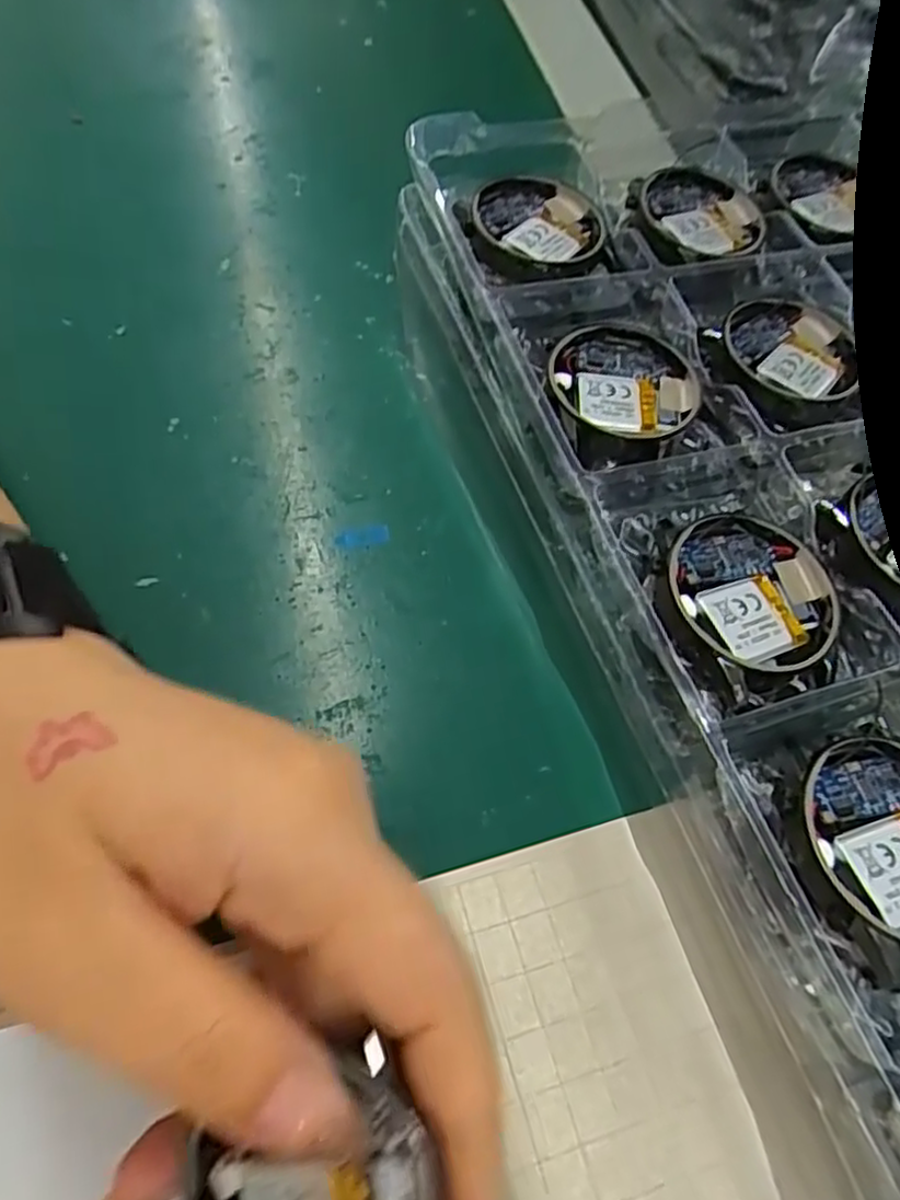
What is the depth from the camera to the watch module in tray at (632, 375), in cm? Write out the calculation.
Edges: (547, 382), (698, 382)
Physical span across the view ≈ 4.4 cm
Span in pixels = 698 - 547 = 151 px
Focal length ≈ 770 px
Depth = focal length × physical span / span in pixels = 770 × 4.4 / 151 = 22.4 cm
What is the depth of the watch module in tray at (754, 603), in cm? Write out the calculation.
Edges: (671, 594), (836, 594)
Physical span across the view ≈ 4.2 cm
Span in pixels = 836 - 671 = 165 px
Depth = focal length × physical span / span in pixels = 770 × 4.2 / 165 = 19.6 cm
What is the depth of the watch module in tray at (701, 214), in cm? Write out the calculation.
Edges: (640, 214), (761, 214)
Physical span across the view ≈ 4.2 cm
Span in pixels = 761 - 640 = 121 px
Depth = focal length × physical span / span in pixels = 770 × 4.2 / 121 = 26.7 cm
